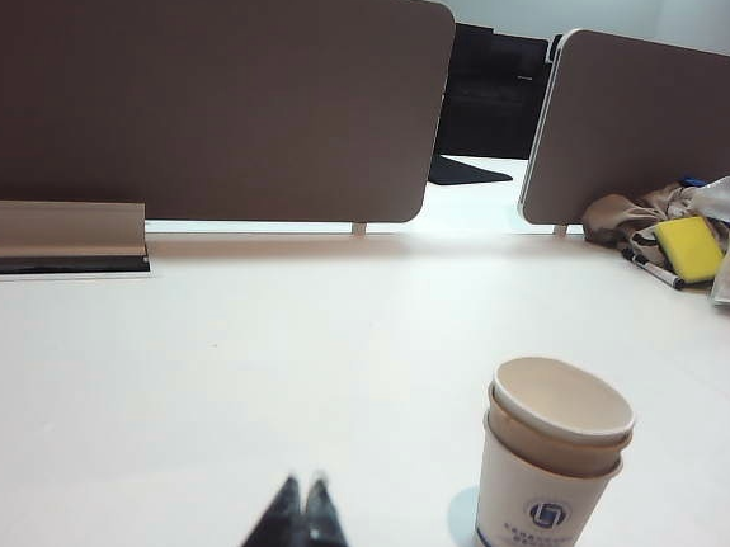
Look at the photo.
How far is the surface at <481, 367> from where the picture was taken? about 56 cm
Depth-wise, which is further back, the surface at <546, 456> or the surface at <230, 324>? the surface at <230, 324>
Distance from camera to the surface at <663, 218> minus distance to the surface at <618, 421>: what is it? about 66 cm
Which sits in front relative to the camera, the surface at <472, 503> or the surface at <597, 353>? the surface at <472, 503>
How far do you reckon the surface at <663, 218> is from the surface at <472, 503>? about 75 cm
